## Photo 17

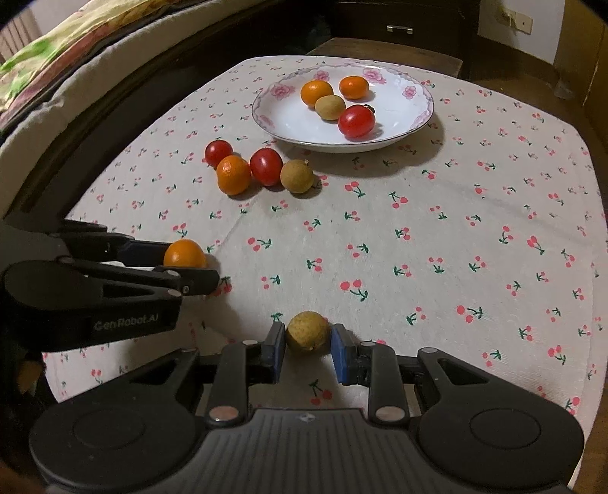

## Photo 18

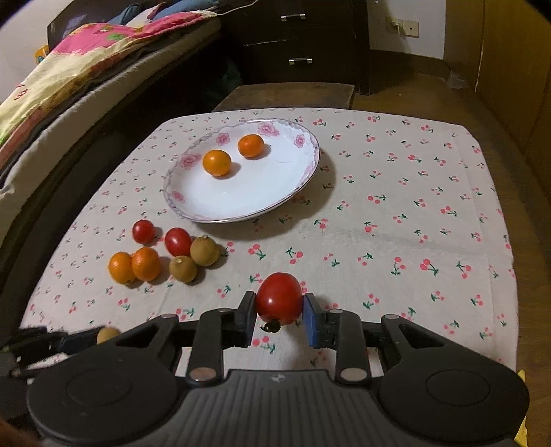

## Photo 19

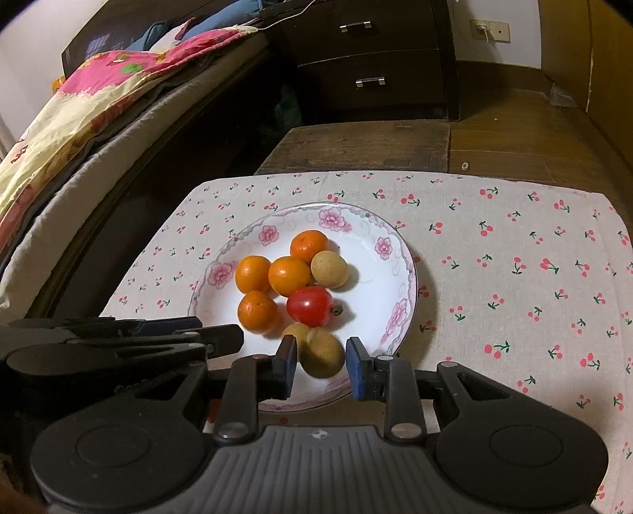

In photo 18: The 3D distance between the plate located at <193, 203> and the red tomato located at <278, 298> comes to 19.5 cm.
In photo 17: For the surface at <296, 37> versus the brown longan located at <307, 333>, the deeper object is the surface at <296, 37>.
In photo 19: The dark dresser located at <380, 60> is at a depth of 71.5 cm.
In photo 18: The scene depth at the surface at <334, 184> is 28.2 cm.
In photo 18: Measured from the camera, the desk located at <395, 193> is 25.8 cm away.
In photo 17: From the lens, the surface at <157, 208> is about 25.8 cm away.
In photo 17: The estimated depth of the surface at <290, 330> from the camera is 14.4 cm.
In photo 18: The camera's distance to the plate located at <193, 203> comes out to 28.8 cm.
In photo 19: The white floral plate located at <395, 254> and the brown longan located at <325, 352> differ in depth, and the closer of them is the brown longan.
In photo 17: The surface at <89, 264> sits 11.1 cm from the camera.
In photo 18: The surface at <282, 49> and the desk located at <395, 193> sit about 91.9 cm from each other.
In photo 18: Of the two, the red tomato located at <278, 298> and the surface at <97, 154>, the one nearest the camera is the red tomato located at <278, 298>.
